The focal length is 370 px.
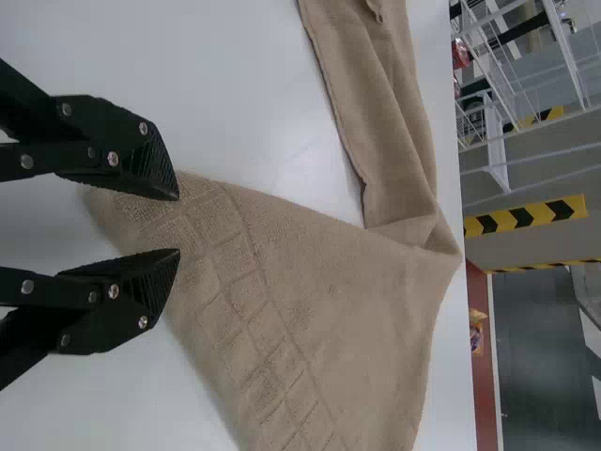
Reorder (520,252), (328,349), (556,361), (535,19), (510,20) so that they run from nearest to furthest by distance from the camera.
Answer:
1. (328,349)
2. (535,19)
3. (520,252)
4. (556,361)
5. (510,20)

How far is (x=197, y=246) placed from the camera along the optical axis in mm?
241

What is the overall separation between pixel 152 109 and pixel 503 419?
10.339 feet

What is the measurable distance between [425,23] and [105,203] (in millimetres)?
660

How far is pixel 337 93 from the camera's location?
0.398 meters

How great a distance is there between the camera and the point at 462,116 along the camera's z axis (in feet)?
6.938

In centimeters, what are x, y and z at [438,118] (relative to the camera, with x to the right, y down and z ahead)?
(21.7, -17.1, 60.1)

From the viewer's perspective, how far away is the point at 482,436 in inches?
89.79

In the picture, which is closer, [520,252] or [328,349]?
[328,349]

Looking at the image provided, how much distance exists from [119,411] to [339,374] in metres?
0.178

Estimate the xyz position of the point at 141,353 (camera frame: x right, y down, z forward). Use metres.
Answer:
(-0.092, 0.073, 0.206)

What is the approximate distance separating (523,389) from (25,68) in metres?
3.720

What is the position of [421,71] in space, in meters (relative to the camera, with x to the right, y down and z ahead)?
(0.188, -0.245, 0.594)

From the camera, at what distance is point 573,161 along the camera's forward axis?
6.595 feet

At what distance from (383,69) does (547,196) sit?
199.3 cm

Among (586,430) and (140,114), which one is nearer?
(140,114)

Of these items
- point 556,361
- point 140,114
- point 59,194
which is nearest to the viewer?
point 59,194

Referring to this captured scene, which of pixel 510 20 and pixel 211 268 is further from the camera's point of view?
pixel 510 20

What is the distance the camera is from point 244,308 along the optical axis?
0.260m

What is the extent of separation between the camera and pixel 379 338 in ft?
1.193

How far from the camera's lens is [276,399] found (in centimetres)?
26.3

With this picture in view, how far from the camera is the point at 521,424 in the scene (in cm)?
281.5

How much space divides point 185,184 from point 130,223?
44 millimetres
